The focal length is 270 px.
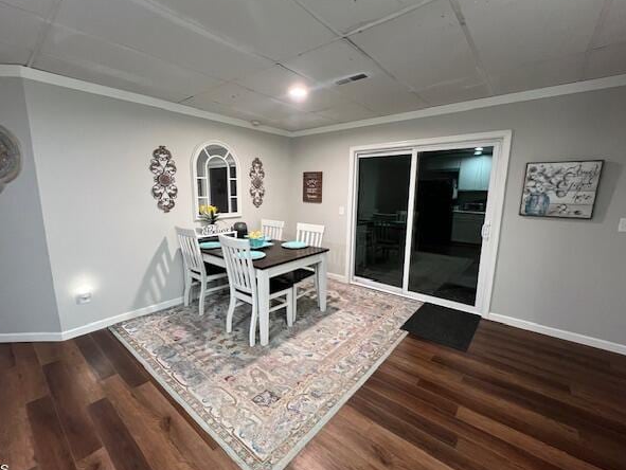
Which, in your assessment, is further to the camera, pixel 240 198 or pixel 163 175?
pixel 240 198

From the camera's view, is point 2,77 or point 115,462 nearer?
point 115,462

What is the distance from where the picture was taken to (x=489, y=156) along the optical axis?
311cm

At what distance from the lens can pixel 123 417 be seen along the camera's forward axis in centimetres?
168

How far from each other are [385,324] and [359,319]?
28 cm

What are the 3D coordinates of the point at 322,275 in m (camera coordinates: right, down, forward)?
(0.10, 0.48, 3.19)

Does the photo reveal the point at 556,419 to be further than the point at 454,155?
No

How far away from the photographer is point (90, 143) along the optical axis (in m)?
2.54

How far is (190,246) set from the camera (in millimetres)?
2969

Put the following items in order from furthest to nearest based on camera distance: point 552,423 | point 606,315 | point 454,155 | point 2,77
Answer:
point 454,155 → point 606,315 → point 2,77 → point 552,423

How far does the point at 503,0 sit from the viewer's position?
144 cm

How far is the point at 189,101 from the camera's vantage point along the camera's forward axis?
3.02m

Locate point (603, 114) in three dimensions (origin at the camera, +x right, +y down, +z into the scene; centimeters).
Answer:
(252, -105, 244)

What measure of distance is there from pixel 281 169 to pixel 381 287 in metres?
2.51

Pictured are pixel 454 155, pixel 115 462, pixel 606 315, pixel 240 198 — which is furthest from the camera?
pixel 240 198

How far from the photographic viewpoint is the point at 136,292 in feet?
9.81

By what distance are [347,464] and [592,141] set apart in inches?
129

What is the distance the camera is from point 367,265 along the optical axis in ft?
14.7

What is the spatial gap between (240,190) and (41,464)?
3.24 meters

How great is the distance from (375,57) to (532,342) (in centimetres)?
298

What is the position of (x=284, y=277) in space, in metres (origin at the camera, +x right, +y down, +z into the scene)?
(-0.32, 0.48, 2.96)

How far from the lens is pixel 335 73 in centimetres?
230

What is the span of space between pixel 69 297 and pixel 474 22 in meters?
3.92
